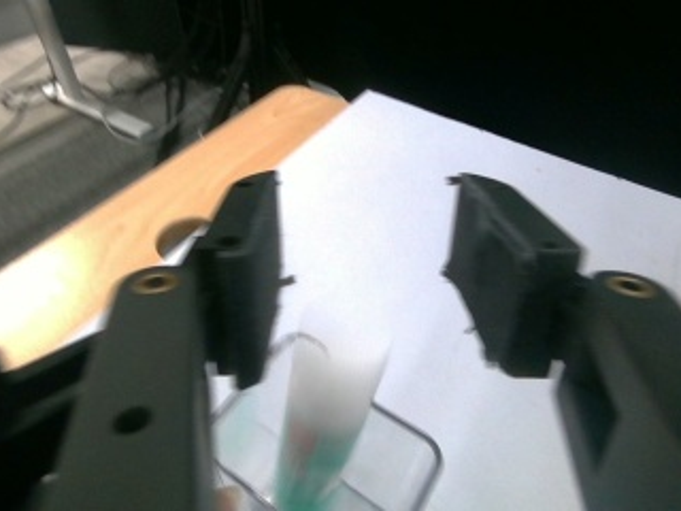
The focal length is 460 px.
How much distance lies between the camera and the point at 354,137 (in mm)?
418

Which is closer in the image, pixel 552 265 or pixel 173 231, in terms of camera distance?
pixel 552 265

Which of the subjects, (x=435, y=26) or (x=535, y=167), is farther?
(x=435, y=26)

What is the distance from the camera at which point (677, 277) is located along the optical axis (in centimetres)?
32.3

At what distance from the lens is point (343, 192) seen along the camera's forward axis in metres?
0.363

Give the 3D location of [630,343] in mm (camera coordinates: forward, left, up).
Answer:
(64, -40, -12)

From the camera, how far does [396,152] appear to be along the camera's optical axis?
1.328 feet

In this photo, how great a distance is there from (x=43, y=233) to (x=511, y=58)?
3.886ft

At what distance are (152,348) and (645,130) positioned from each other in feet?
3.527

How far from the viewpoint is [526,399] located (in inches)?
9.99

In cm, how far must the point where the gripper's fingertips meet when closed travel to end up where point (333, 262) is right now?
20.6

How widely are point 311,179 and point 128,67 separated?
173.4cm

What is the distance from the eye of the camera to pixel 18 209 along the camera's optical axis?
121.3cm

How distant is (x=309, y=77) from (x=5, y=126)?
0.994 metres

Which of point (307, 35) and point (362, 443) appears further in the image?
point (307, 35)

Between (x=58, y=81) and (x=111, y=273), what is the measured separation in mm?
1542

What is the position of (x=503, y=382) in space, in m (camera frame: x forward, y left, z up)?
(0.259, -0.091, -0.071)

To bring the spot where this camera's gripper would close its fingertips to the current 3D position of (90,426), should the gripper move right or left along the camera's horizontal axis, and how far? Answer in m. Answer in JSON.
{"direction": "left", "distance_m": 0.032}

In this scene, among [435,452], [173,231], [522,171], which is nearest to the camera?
[435,452]

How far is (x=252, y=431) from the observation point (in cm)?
23.4

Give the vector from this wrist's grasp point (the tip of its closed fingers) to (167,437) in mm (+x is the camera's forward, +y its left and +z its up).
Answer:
(-57, 23, -25)

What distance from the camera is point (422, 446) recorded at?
0.232 metres

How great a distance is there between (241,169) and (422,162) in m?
0.158

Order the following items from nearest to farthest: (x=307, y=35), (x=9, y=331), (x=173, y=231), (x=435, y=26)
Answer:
(x=9, y=331) → (x=173, y=231) → (x=435, y=26) → (x=307, y=35)

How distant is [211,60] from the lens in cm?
157.7

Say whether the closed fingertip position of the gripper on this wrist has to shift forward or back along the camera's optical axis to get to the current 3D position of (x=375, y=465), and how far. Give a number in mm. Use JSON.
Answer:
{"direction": "forward", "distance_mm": 117}

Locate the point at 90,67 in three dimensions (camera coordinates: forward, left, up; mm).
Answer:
(1743, 954, 719)
